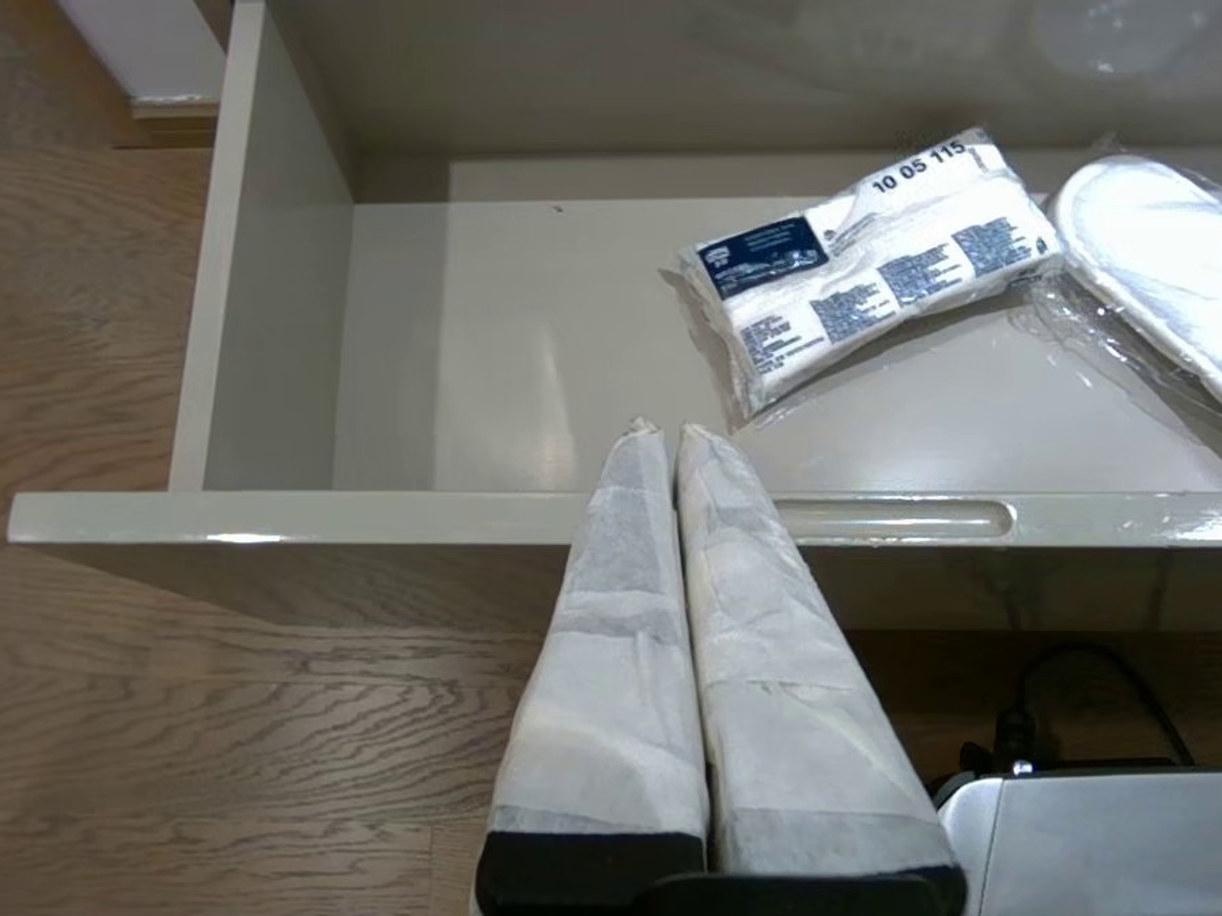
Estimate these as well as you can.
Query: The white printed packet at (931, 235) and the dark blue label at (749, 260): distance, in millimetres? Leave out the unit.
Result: 102
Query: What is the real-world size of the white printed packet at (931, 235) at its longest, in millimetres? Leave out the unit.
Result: 194
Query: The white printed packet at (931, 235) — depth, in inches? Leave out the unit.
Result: 19.8
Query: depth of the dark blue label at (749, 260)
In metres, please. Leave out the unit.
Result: 0.521
